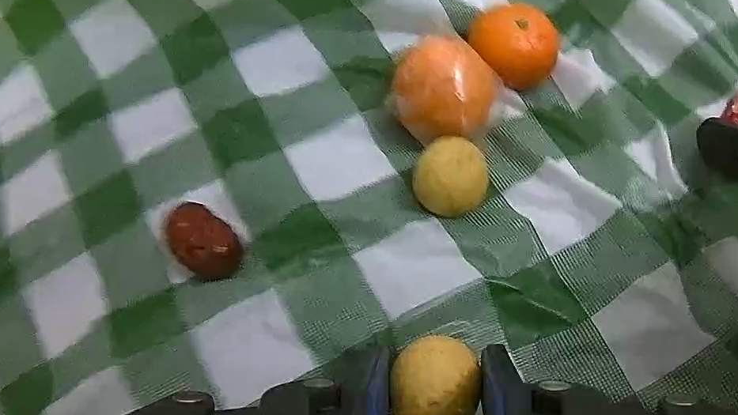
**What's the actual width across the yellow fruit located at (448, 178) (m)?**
Approx. 0.025 m.

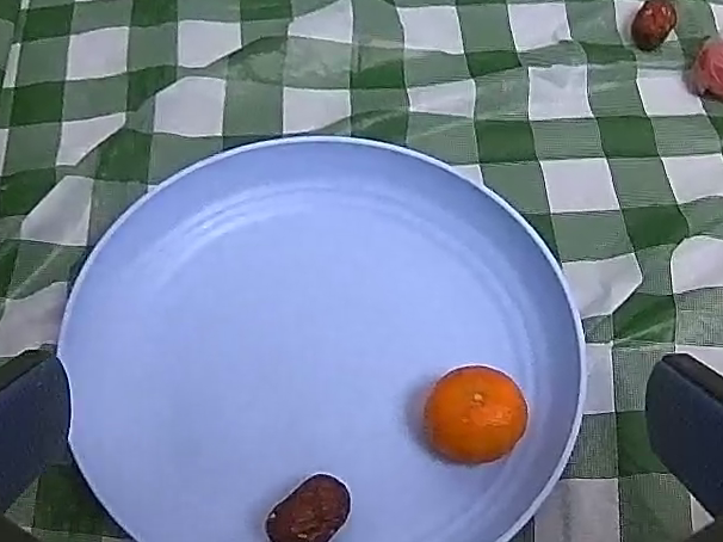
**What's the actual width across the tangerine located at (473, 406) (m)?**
Approx. 0.037 m.

